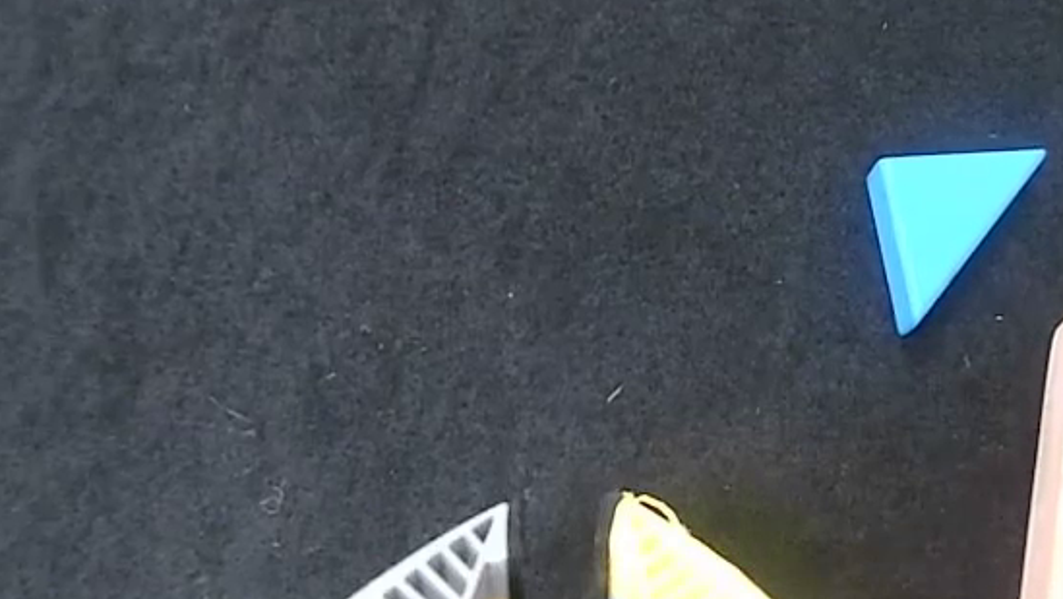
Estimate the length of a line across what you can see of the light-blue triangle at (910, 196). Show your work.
True size ≈ 2.5 cm
Opposite edges: (871, 166), (979, 248)
Apparent size = √((979 - 871)² + (248 - 166)²) = 136 px
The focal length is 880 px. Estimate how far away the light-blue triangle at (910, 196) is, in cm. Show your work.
Distance = focal length × true size / apparent size = 880 × 2.5 / 136 = 16.2 cm
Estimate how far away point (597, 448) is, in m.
0.158
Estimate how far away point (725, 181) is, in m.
0.175
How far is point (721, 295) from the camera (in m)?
0.168
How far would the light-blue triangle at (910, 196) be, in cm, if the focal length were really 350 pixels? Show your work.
Distance = focal length × true size / apparent size = 350 × 2.5 / 136 = 6.4 cm
